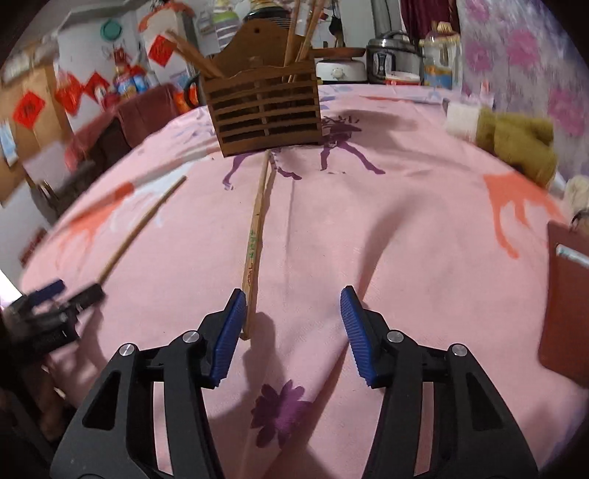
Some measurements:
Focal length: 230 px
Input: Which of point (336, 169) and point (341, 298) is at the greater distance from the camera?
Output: Point (336, 169).
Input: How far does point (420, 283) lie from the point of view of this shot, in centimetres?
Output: 11.9 centimeters.
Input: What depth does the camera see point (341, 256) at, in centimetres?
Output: 14.1 centimeters.
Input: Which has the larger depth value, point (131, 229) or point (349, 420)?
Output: Point (131, 229).
